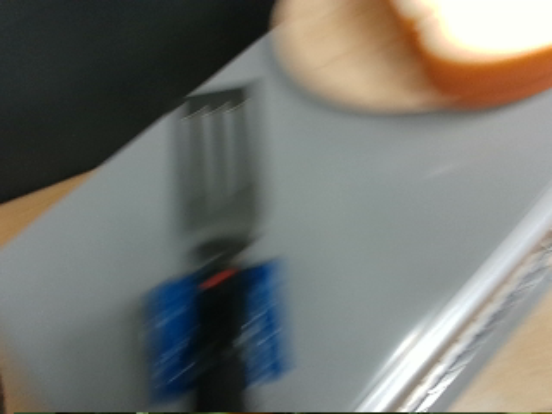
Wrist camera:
If you measured straight from the spot at (168, 121) to the spot at (83, 276) with a ruler, what would you get?
=> About 9.0 cm.
Compute the depth difference, the spot at (73, 181) minus the spot at (294, 345).
=> About 29.9 cm.
Please tell me the depth of the spot at (83, 276) as seen from the camera.
=> About 25.1 cm.
For this image, determine the depth of the spot at (121, 133).
=> About 52.5 cm.
In this picture, how far from the camera is the spot at (513, 176)?
=> About 26.6 cm.
Can you tell if the spot at (4, 309) is more than 50 cm away from the camera?
=> No.
Would you say the spot at (168, 121) lies more than 70 cm from where the camera is?
=> No.
